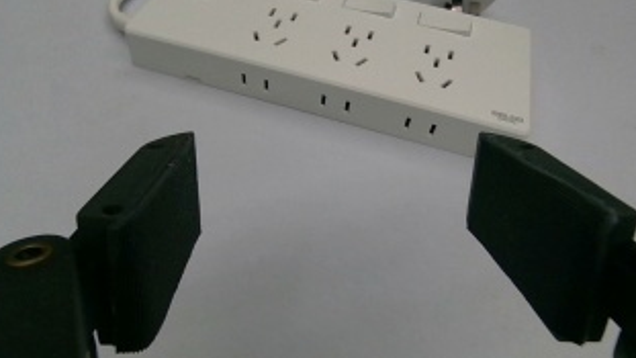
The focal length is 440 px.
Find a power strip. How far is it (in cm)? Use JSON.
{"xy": [403, 68], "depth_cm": 22.5}
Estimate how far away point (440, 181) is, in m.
0.21
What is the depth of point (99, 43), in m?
0.26
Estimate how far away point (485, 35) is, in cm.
24.4
